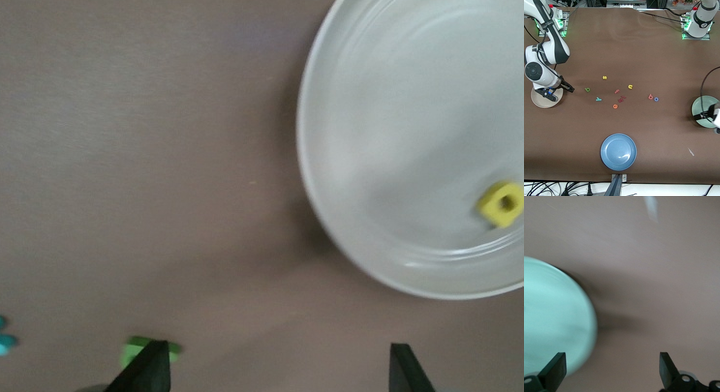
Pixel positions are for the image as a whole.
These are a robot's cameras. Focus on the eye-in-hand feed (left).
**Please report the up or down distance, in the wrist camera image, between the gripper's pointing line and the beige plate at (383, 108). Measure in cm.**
To bring the jaws onto the beige plate at (383, 108) vertically in the wrist view, the gripper should travel 11.3 cm up.

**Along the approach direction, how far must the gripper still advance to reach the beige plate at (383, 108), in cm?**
The remaining forward travel before the fingers are even with the beige plate at (383, 108) is 5.2 cm.

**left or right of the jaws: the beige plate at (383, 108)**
To center on the beige plate at (383, 108), the arm must translate right.

